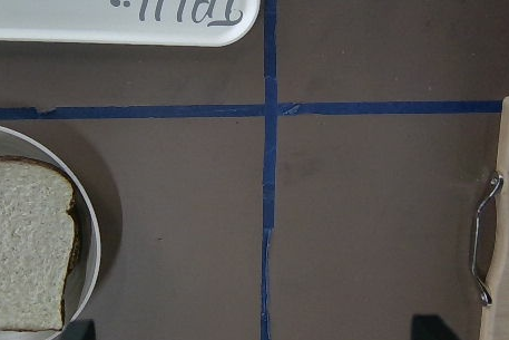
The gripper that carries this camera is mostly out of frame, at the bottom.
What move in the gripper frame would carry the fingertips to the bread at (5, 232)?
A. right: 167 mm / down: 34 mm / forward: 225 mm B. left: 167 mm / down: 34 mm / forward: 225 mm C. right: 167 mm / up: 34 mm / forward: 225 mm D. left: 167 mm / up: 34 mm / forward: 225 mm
B
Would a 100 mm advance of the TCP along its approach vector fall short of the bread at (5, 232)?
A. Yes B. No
A
